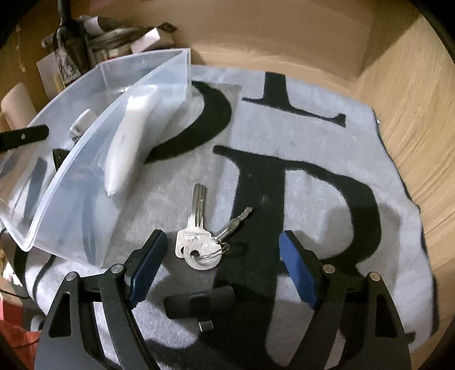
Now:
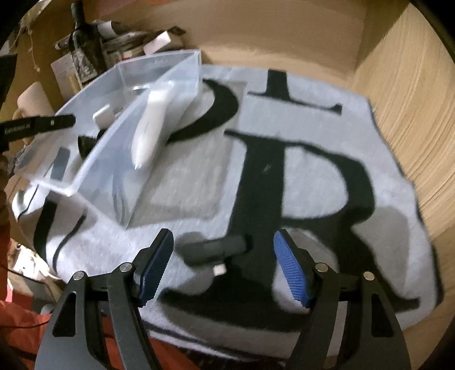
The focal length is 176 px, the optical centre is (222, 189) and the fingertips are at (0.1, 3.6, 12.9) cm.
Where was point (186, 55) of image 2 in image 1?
[175, 53]
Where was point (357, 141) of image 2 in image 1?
[362, 159]
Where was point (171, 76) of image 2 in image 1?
[154, 78]
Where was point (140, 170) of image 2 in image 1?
[114, 197]
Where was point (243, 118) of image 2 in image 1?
[237, 130]
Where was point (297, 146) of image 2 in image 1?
[299, 166]
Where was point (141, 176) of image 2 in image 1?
[115, 205]
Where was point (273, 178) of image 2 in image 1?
[271, 211]
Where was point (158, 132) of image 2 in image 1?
[136, 148]
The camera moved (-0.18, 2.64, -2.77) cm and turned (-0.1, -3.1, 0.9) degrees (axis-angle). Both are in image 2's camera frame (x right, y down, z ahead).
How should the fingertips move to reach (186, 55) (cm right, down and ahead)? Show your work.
Same point in image 1: (175, 53)
Lens distortion: too large to triangulate
Depth ~ 20.9 cm
Right of the camera ~ -5.5 cm
Down from the camera ~ -20.7 cm
From the fingertips = (right, down, depth) - fingertips = (-5.5, -20.7, 20.9) - (0.1, 3.6, 12.9) = (-5.6, -24.3, 8.0) cm
Would the fingertips close on that exact spot? no
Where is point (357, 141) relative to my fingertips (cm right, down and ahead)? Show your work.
Same point in image 1: (362, 159)
Lens distortion: noticeable, but triangulation still works here
Corrected for the turn = (362, 159) rotated by (0.1, 3.1, -0.9) degrees = (378, 155)
Disparity in x = 378 - 357 = 21 px
Pixels from centre = 378 - 222 = 156 px
Depth = (focal length * move right - pixels from centre * move ahead) / disparity = (176 * (-0.18) - 156 * (-2.77)) / 21 = (-31.68 - (-432.12)) / 21 = 400.44 / 21 = 19.1 cm
Right of the camera ~ 19.5 cm
Down from the camera ~ -6.9 cm
From the fingertips = (right, down, depth) - fingertips = (19.5, -6.9, 19.1) - (0.1, 3.6, 12.9) = (19.4, -10.5, 6.2) cm
Would the fingertips close on that exact spot? no
